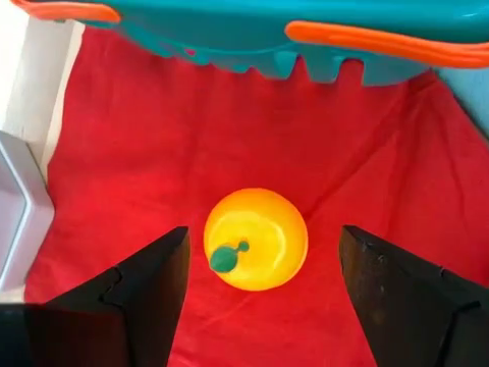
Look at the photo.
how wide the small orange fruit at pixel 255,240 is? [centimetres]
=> About 5.0 centimetres.
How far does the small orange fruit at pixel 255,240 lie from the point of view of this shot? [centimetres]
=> About 15.1 centimetres.
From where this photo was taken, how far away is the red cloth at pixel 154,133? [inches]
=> About 8.6 inches.
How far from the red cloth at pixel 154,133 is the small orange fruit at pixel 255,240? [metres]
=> About 0.110 metres.
